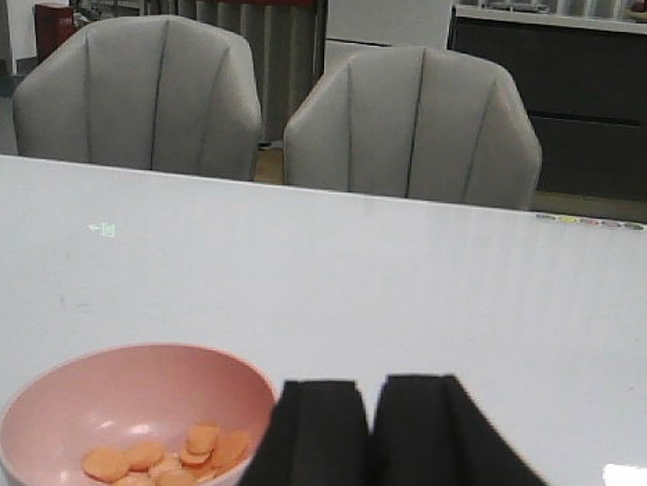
Q: What's the depth to pixel [457, 256]?
A: 29 in B: 58 in C: 14 in
A: A
Q: Work out whether pixel [136, 179] or pixel [299, 450] is the more distant one.
A: pixel [299, 450] B: pixel [136, 179]
A: B
Q: Estimate how far from the lens pixel [29, 309] is.
A: 22 in B: 46 in
A: A
Q: depth of pixel [488, 68]
A: 6 in B: 12 in C: 51 in D: 25 in
A: C
Q: Distance from camera to pixel [601, 334]: does it exceed 40 in?
A: Yes B: No
A: B
Q: What distance is pixel [466, 153] from the camera at?
A: 136 in B: 50 in C: 83 in
A: B
Q: Estimate the true distance between pixel [299, 450] and pixel [466, 153].
A: 106 in B: 72 in C: 157 in D: 49 in
A: D
